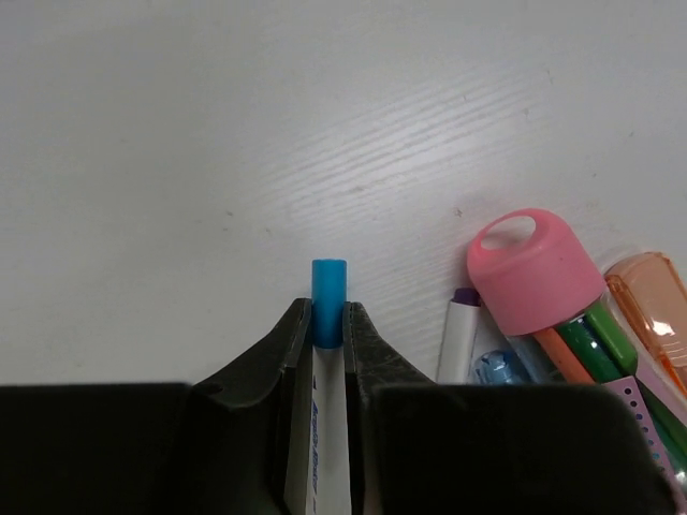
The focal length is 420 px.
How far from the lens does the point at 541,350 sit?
0.512 ft

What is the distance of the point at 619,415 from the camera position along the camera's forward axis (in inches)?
1.29

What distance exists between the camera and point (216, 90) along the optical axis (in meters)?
0.185

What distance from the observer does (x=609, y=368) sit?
0.147 m

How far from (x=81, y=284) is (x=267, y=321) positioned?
8.4cm

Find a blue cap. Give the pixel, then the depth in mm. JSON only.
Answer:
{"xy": [329, 283], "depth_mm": 147}

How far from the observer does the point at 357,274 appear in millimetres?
185

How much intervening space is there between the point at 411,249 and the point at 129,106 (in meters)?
0.140

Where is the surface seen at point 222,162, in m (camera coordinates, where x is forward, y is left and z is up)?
(0.185, 0.055, 0.045)

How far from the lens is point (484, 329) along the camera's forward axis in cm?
18.5

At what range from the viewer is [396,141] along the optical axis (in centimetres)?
18.5

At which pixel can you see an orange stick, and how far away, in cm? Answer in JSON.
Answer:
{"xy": [649, 294], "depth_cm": 17.3}

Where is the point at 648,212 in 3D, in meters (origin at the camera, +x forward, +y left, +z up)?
(0.186, -0.135, 0.023)

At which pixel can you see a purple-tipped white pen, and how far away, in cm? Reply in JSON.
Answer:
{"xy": [461, 321], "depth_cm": 18.3}

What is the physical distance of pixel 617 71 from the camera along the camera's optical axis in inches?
7.32

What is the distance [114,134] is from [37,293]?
3.08 inches

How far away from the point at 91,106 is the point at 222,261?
3.55 inches
